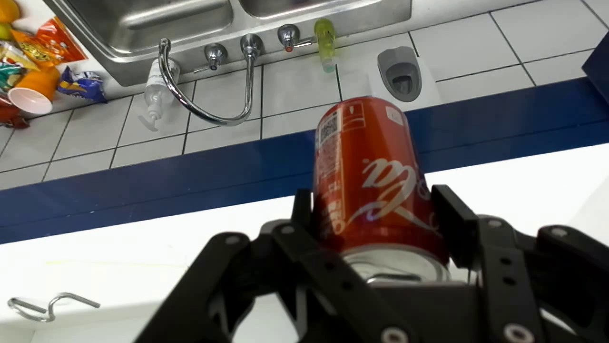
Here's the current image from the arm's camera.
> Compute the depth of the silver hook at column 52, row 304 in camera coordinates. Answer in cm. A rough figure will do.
Estimated at 47 centimeters.
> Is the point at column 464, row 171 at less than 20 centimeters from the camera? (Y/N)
N
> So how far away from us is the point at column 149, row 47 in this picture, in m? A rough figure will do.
The depth is 0.94 meters.
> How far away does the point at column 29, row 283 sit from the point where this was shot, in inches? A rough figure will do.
17 inches.
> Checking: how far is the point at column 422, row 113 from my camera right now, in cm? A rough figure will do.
The point at column 422, row 113 sits about 33 centimeters away.
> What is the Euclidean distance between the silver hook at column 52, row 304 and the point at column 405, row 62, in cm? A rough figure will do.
71 centimeters
